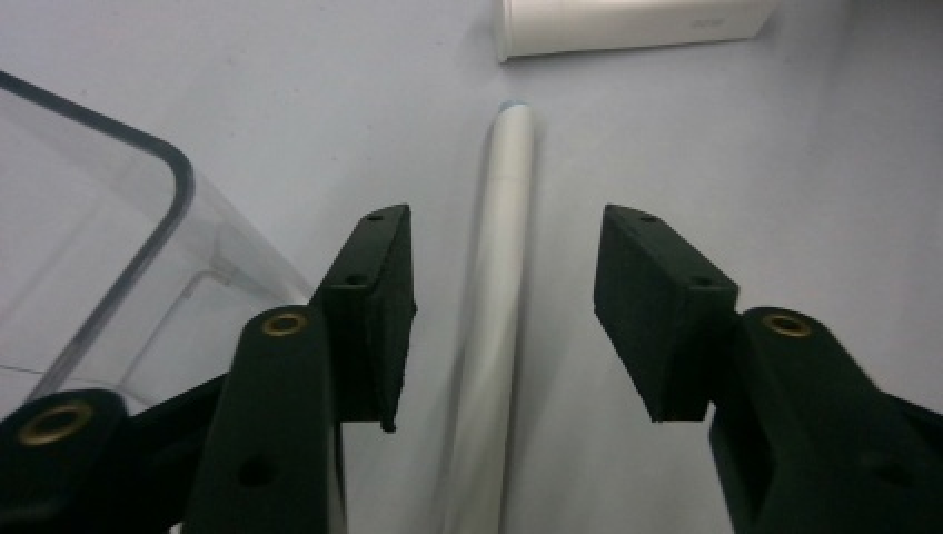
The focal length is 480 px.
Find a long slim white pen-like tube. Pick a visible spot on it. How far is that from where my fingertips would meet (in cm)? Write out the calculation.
Where the fingertips would meet: at (514, 275), depth ~ 11.2 cm
Long slim white pen-like tube: at (477, 475), depth ~ 11.3 cm
Forward = object depth - fingertip depth = 11.3 - 11.2 = 0.1 cm
Right of the fingertips ~ -0.9 cm
Down from the fingertips ~ 4.7 cm
Total distance = sqrt(forward**2 + right**2 + down**2) = sqrt(0.1**2 + (-0.9)**2 + 4.7**2) = 4.8 cm
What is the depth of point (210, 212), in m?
0.152
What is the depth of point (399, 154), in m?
0.156
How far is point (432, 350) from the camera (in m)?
0.135
